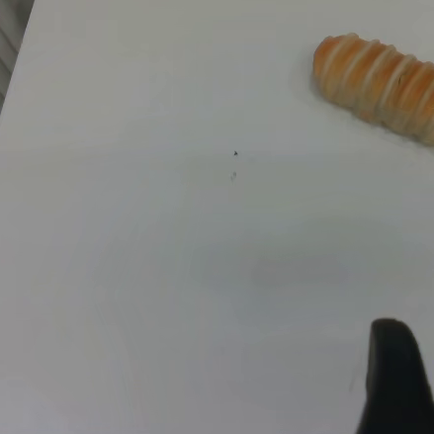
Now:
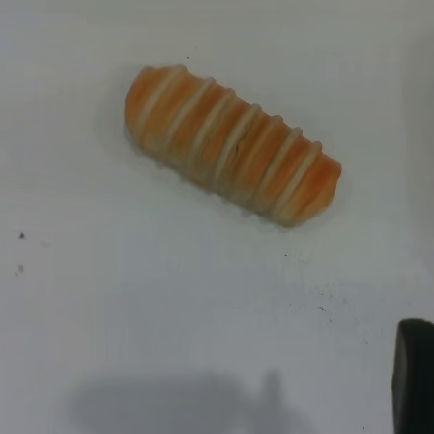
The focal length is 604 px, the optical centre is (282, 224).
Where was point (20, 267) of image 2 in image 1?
[237, 174]
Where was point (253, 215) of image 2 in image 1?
[410, 142]
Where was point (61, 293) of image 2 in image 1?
[266, 191]
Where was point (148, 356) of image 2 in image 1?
[331, 234]
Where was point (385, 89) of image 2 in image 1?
out of view
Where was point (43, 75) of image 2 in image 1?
[252, 53]
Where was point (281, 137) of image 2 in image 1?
[432, 75]
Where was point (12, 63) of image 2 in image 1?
[230, 47]
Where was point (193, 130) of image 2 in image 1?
[365, 68]
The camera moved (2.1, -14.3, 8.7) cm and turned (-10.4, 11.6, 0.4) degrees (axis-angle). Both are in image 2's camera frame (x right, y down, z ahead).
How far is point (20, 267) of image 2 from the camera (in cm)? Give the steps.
Match in image 1: (237, 174)
Lens distortion: small
Corrected for the turn = (237, 174) rotated by (10.4, -11.6, -0.4) degrees = (106, 57)
Disparity in y = 57 - 267 = -210 px
Pixels from centre = 57 - 224 = -167 px
Depth = (focal length * move down - pixels from centre * move ahead) / disparity = (604 * (-14.3) - (-167) * 8.7) / (-210) = (-8637.2 - (-1452.9)) / (-210) = -7184.3 / (-210) = 34.2 cm
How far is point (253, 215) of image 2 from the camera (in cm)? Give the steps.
Match in image 1: (410, 142)
Lens distortion: small
Corrected for the turn = (410, 142) rotated by (10.4, -11.6, -0.4) degrees = (287, 29)
Disparity in y = 29 - 215 = -186 px
Pixels from centre = 29 - 224 = -195 px
Depth = (focal length * move down - pixels from centre * move ahead) / disparity = (604 * (-14.3) - (-195) * 8.7) / (-186) = (-8637.2 - (-1696.5)) / (-186) = -6940.7 / (-186) = 37.3 cm
